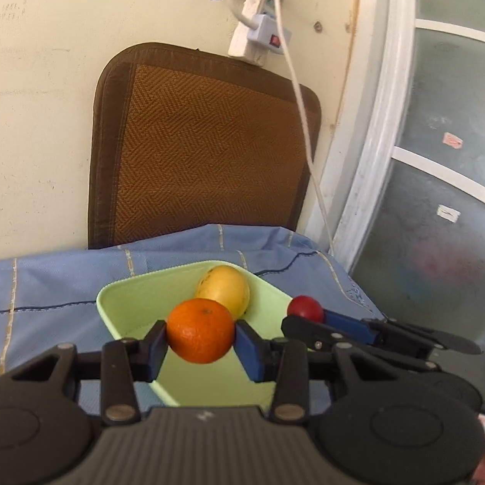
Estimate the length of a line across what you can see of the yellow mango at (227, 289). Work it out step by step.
Real size ≈ 5.3 cm
Endpoints: (204, 276), (249, 303)
Size in the image = √((249 - 204)² + (303 - 276)²) = 52 px
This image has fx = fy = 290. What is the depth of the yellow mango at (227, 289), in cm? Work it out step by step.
Distance from the camera = focal length · real size / size in the image = 290 · 5.3 / 52 = 29.6 cm
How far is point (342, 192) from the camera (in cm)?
50.4
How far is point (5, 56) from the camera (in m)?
0.200
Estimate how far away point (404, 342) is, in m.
0.158
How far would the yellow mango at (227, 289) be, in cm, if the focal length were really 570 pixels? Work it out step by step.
Distance from the camera = focal length · real size / size in the image = 570 · 5.3 / 52 = 58.1 cm
